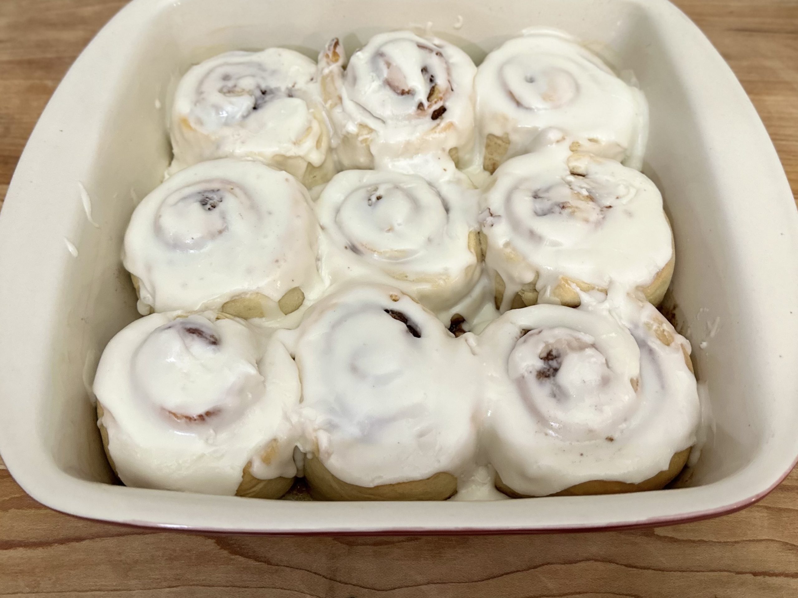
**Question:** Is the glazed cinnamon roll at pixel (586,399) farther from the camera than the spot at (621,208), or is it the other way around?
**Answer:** spot at (621,208)

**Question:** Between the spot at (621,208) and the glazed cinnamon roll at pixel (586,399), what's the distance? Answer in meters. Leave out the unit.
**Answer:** 0.096

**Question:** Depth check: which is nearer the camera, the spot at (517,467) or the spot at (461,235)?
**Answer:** spot at (517,467)

